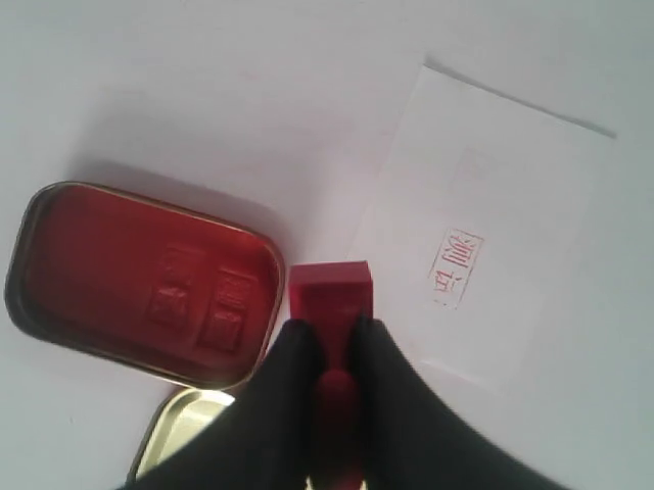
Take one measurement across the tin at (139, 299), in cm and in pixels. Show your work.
Actual size ≈ 8.3 cm
Endpoints: (121, 363), (167, 204)
Size in the image = √((167 − 121)² + (363 − 204)²) = 166 px
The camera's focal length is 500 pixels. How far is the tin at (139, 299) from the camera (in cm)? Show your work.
Distance = focal length × actual size ÷ size in the image = 500 × 8.3 ÷ 166 = 25.0 cm
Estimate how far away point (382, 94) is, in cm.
26.1
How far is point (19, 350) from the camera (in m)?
0.276
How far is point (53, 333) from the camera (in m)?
0.255
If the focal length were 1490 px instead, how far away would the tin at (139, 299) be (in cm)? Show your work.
Distance = focal length × actual size ÷ size in the image = 1490 × 8.3 ÷ 166 = 74.5 cm
